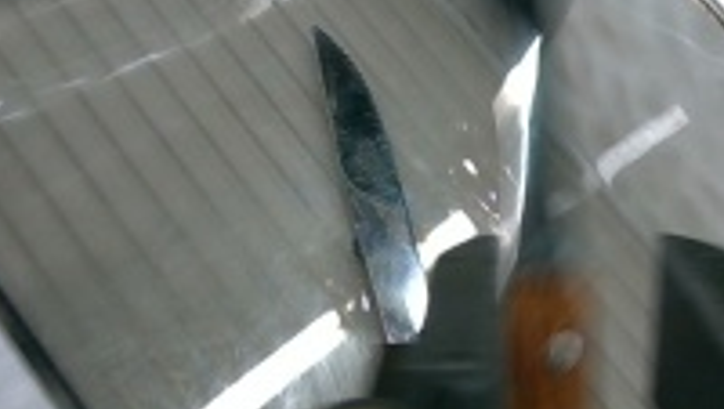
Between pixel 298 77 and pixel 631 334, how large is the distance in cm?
12.2

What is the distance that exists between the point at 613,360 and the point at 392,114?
0.096 meters

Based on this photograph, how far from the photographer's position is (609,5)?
202 mm

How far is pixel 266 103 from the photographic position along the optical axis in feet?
0.768

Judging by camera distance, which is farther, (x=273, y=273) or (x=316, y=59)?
(x=316, y=59)

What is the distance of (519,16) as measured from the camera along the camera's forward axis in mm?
233

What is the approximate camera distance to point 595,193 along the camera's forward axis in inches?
9.15

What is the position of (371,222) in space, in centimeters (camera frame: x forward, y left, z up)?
(21.6, -0.3, -0.5)

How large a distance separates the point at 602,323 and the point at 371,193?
0.075m

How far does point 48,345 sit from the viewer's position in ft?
0.634

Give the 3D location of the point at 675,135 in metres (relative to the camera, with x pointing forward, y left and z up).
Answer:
(0.201, -0.084, 0.019)

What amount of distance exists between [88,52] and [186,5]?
31mm

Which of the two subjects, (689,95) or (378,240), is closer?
(689,95)

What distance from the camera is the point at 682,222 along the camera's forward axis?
0.694ft

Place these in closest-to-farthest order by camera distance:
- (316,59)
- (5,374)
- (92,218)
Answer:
1. (5,374)
2. (92,218)
3. (316,59)

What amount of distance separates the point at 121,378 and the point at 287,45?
0.352 feet

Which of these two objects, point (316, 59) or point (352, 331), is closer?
point (352, 331)

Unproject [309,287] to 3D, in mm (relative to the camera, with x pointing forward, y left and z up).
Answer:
(208, 13, -22)

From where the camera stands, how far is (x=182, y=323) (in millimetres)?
200

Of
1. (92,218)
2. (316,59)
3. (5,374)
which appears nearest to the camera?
(5,374)

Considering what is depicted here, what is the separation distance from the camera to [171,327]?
0.199 meters

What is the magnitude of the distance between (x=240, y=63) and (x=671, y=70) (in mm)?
122

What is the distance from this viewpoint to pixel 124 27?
240 mm
